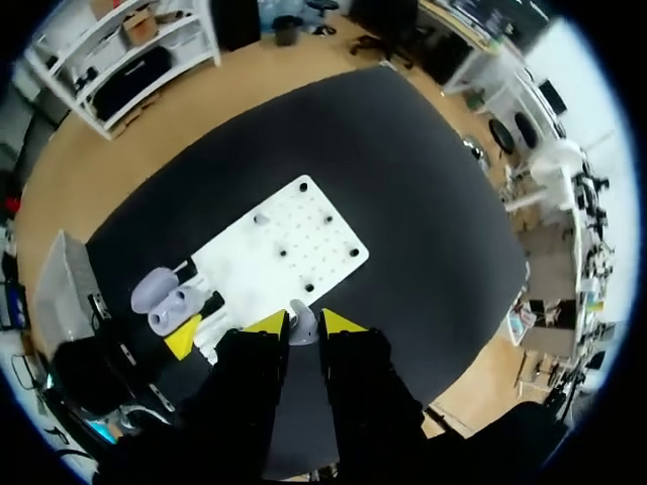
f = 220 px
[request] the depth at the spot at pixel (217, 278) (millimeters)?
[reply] Roughly 284 millimeters.
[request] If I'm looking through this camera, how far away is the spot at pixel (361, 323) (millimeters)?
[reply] The camera is 296 millimeters from the spot at pixel (361, 323).
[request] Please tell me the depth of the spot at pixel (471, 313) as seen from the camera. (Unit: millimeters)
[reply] 313 millimeters.
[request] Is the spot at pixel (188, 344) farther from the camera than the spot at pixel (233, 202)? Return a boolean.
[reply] False
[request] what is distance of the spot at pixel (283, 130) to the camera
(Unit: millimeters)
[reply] Somewhere near 339 millimeters.
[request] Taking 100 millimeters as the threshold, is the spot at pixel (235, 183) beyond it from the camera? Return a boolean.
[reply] True
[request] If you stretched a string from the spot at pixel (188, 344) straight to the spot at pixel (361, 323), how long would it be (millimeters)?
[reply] Estimated: 241 millimeters.
